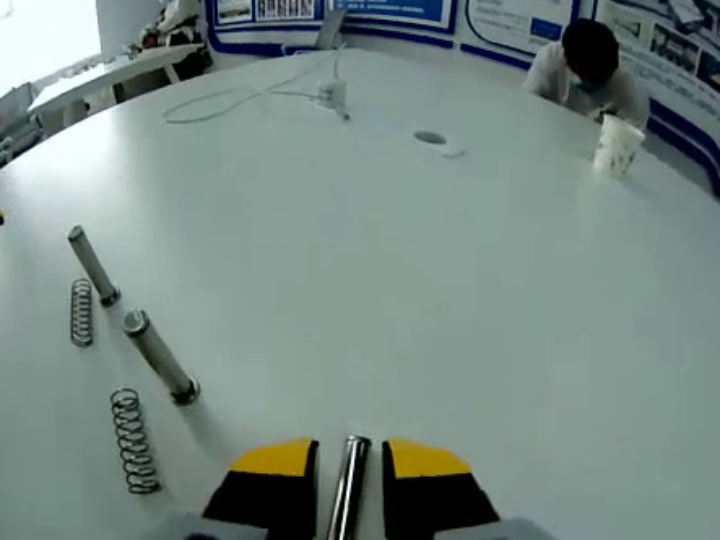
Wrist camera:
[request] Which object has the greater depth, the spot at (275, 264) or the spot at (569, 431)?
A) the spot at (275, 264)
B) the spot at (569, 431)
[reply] A
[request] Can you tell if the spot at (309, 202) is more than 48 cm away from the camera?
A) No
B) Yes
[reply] A
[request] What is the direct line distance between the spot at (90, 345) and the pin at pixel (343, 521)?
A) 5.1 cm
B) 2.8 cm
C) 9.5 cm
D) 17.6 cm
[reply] D
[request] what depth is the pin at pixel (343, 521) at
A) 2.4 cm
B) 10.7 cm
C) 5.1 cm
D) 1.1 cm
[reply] B
